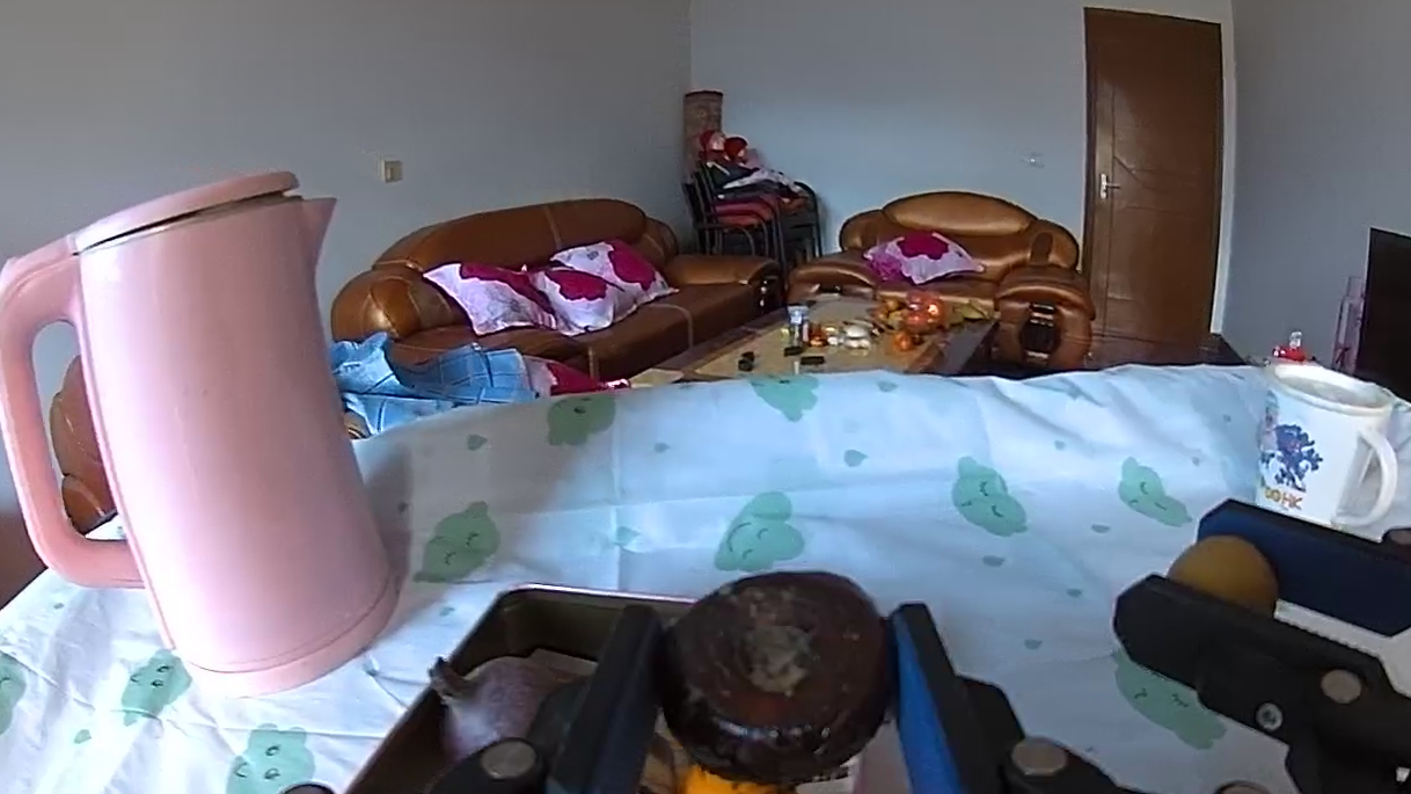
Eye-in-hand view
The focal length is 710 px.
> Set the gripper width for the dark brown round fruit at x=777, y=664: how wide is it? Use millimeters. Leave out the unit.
36
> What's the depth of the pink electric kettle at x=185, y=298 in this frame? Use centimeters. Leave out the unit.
20.8
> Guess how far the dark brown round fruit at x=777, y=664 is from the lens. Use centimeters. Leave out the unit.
10.4
